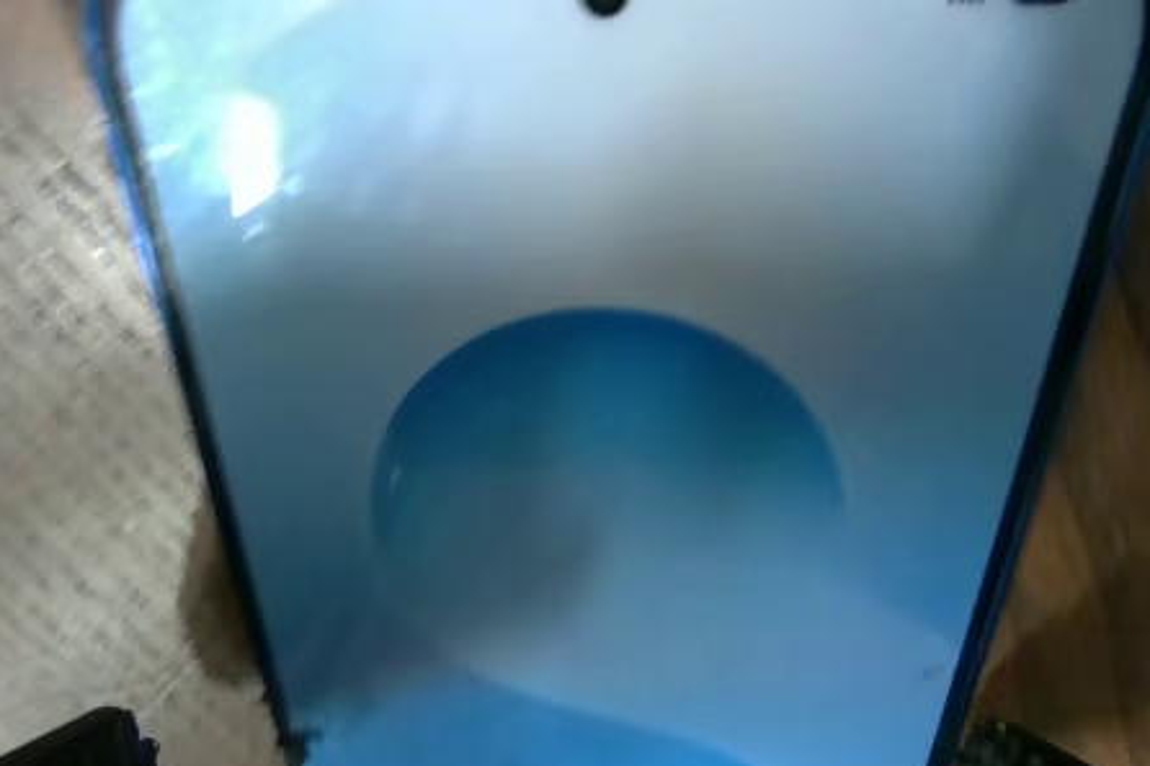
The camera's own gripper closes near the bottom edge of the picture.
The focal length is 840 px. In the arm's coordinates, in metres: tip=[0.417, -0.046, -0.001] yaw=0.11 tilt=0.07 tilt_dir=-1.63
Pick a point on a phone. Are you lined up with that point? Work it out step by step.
Phone: at (622, 269)
Spot straight below the gripper: (550, 744)
Error right in the picture: about 0.006 m
Error up in the picture: about 0.057 m
Picture right, in the arm's axes = (cos(yaw), sin(yaw)) = (cos(0.11), sin(0.11)) = (0.994, 0.110)
Picture up, in the arm's axes = (-sin(yaw), cos(yaw)) = (-0.110, 0.994)
Move = error right * picture right + error up * picture up = 0.006 * (0.994, 0.110) + 0.057 * (-0.110, 0.994) = (0.000, 0.057) m
Target = tip + move = (0.417, -0.046) + (0.000, 0.057) = (0.417, 0.011) m
Length of the move = sqrt(0.000^2 + 0.057^2) = 0.057 m
Lined up (within 0.02 m)? 0.057 >= 0.02, so no
